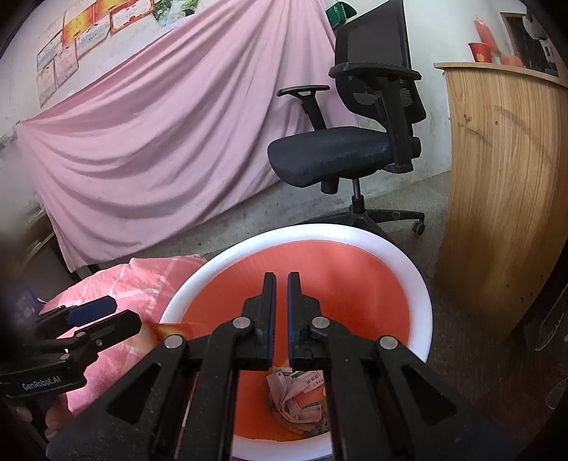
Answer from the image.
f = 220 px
distance from camera to pixel <208, 121> - 84.7 centimeters.
camera proximity pixel <317, 207> vs pixel <170, 270> - Pixel <170, 270>.
pixel <153, 304> or pixel <144, 349> farther away - Pixel <153, 304>.
pixel <302, 354> depth (from camera) - 6.8 centimeters.
pixel <339, 168> camera distance - 46.8 centimeters.
real distance pixel <302, 354> to pixel <153, 304> - 24.0 centimeters.
